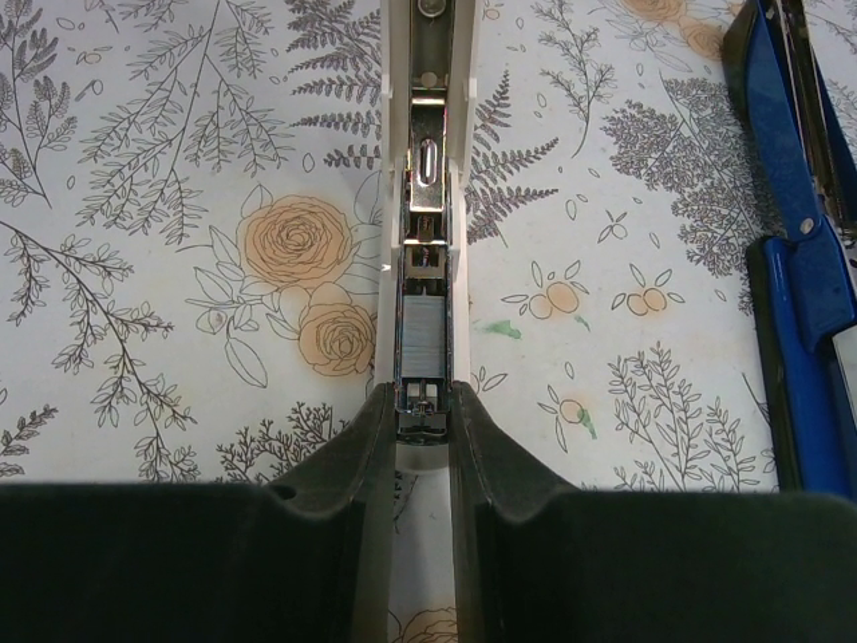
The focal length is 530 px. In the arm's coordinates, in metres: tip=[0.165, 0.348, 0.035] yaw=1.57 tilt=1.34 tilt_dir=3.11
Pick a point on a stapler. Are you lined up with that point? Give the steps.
Stapler: at (801, 271)
Going straight down, the gripper lands at: (424, 394)
Gap right in the image ≈ 0.140 m
Gap up in the image ≈ 0.055 m
Image right, in the arm's axes = (cos(yaw), sin(yaw)) = (cos(1.57), sin(1.57)) = (0.001, 1.000)
Image up, in the arm's axes = (-sin(yaw), cos(yaw)) = (-1.000, 0.001)
Move = gap right × image right + gap up × image up = 0.140 × (0.001, 1.000) + 0.055 × (-1.000, 0.001) = (-0.055, 0.140) m
Target = tip + move = (0.165, 0.348) + (-0.055, 0.140) = (0.110, 0.488) m
Distance to move = √((-0.055)² + 0.140²) = 0.150 m
Lined up (within 0.02 m)? 0.150 ≥ 0.02, so no
